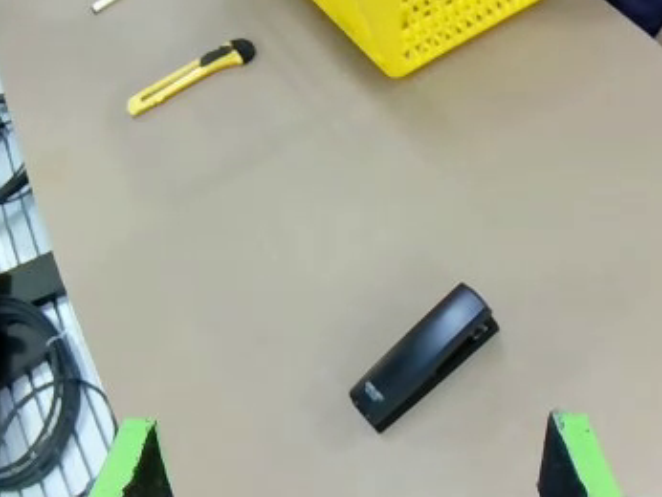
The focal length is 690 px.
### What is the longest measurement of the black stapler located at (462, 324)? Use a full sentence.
Measured along its longest side, the black stapler located at (462, 324) is about 0.11 m.

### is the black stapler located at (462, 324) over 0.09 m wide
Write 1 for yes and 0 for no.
0

